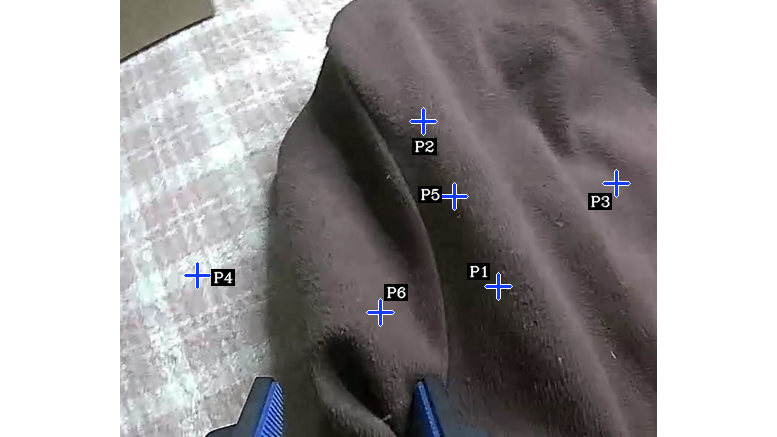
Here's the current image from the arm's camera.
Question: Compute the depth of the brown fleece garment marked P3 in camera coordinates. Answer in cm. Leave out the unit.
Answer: 14.8

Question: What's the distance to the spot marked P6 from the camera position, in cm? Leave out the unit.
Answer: 11.6

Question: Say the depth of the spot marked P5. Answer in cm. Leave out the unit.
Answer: 12.6

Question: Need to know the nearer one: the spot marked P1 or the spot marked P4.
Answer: spot marked P1

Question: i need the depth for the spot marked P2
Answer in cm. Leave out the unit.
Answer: 13.1

